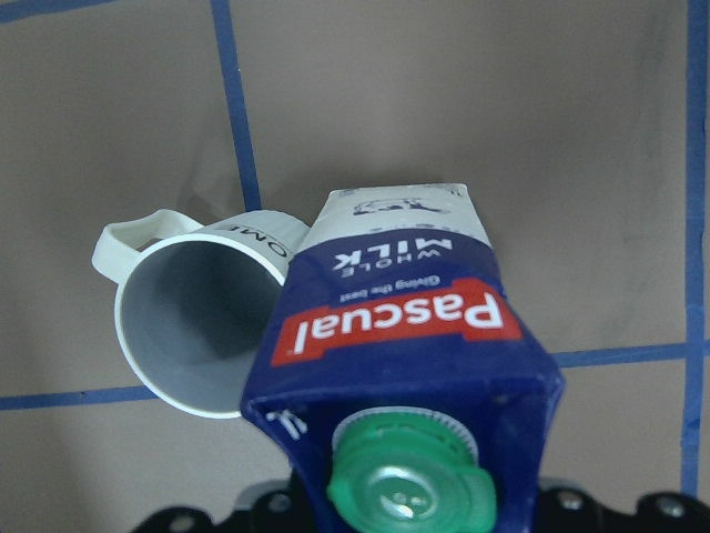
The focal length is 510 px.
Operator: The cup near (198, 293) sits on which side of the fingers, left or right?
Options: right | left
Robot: left
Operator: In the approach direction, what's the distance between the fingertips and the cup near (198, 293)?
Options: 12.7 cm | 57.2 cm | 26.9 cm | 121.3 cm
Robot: 12.7 cm
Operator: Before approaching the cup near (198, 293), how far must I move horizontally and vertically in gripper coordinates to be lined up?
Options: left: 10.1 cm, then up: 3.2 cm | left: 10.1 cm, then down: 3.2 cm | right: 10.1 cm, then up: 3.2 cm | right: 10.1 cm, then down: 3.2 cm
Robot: left: 10.1 cm, then up: 3.2 cm
